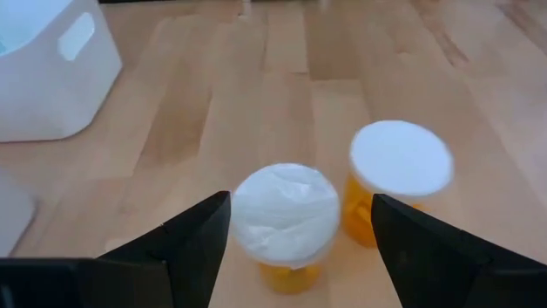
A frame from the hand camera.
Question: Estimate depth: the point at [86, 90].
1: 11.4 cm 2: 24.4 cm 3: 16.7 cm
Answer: 2

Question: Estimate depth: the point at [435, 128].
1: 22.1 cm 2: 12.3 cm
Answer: 1

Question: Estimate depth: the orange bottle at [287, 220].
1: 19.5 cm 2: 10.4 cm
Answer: 2

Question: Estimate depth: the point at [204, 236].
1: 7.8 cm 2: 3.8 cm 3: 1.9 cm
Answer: 1

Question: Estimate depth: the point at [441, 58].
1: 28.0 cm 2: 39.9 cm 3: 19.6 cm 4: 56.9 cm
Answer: 1

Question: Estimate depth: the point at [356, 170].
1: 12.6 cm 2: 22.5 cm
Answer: 1

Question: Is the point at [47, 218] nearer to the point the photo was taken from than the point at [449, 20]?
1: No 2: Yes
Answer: 2

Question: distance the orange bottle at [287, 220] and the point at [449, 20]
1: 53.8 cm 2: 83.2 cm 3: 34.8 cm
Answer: 3

